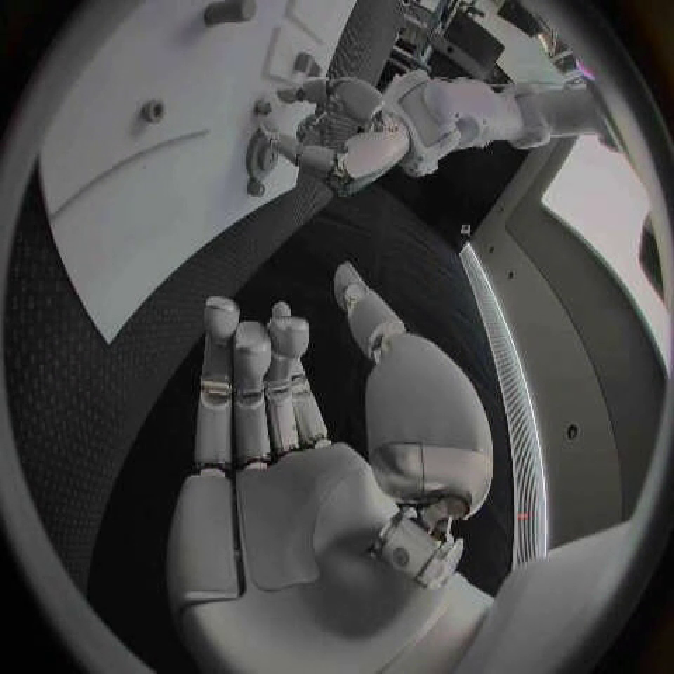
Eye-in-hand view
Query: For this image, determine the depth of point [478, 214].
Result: Maybe 2.149 m.
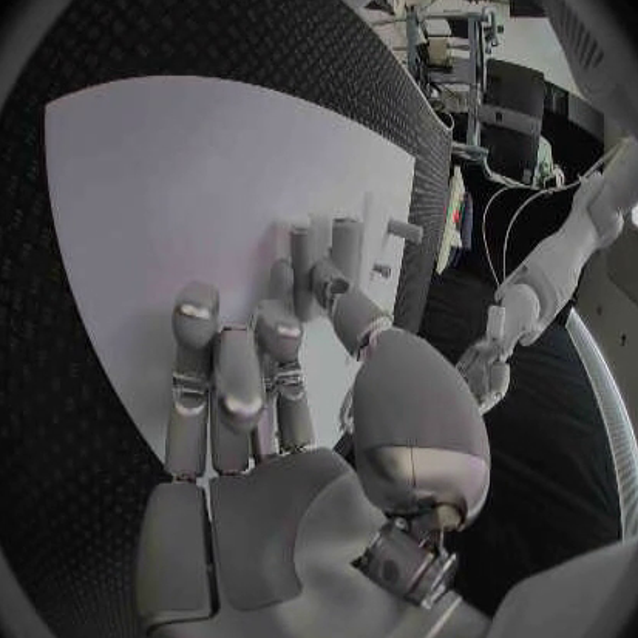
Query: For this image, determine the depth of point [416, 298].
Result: Maybe 0.561 m.
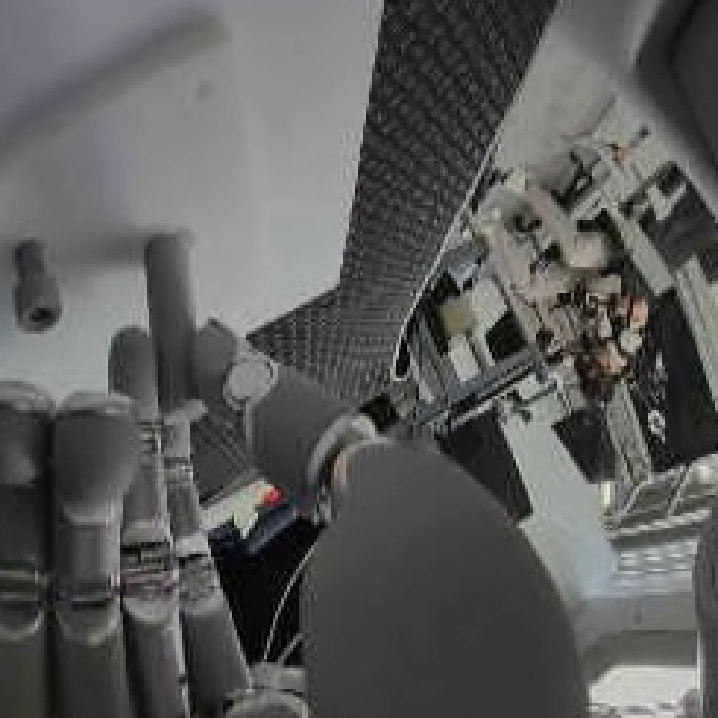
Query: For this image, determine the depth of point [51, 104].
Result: Maybe 0.070 m.
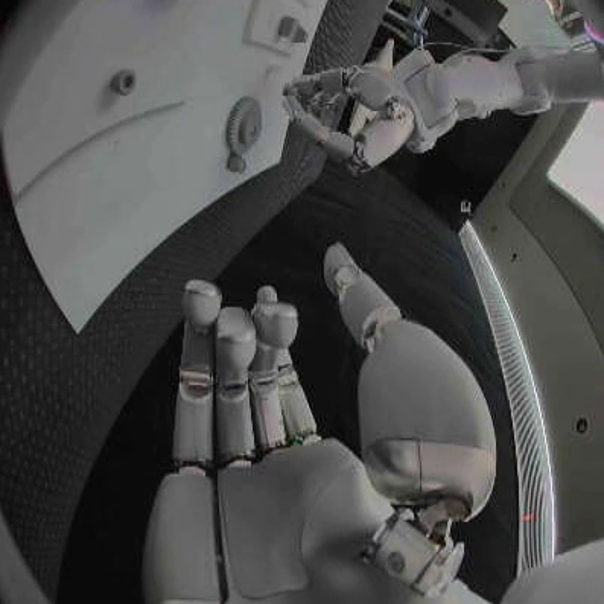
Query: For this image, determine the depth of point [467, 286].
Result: Maybe 1.715 m.
